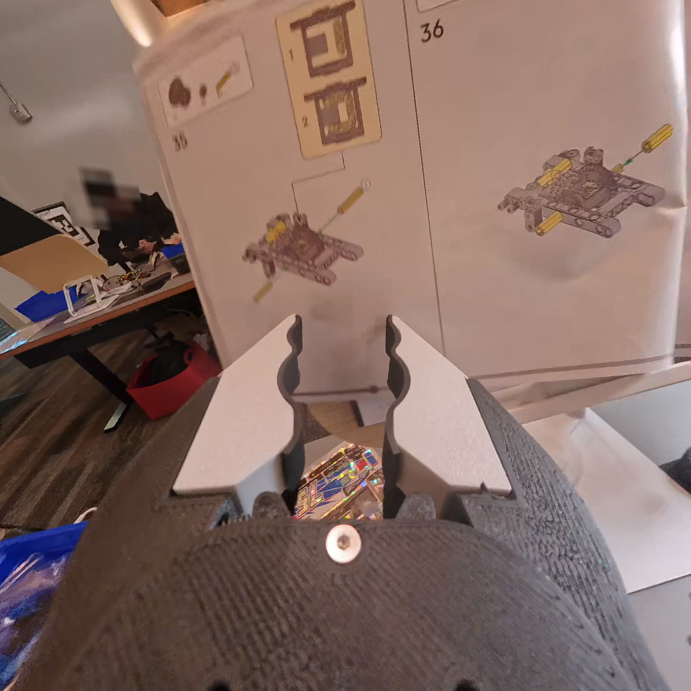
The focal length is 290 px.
Which of these two is further from the camera: the spot at pixel (32, 281), the spot at pixel (358, 429)?
Answer: the spot at pixel (32, 281)
From the camera's point of view, is the spot at pixel (25, 311) more than 300 cm away? Yes or no?
Answer: no
How far into the scene is the spot at pixel (563, 358), counting from the camera?
Answer: about 14.4 cm
Next, the distance between the spot at pixel (358, 429) and the spot at pixel (59, 127).
Answer: about 485.6 cm
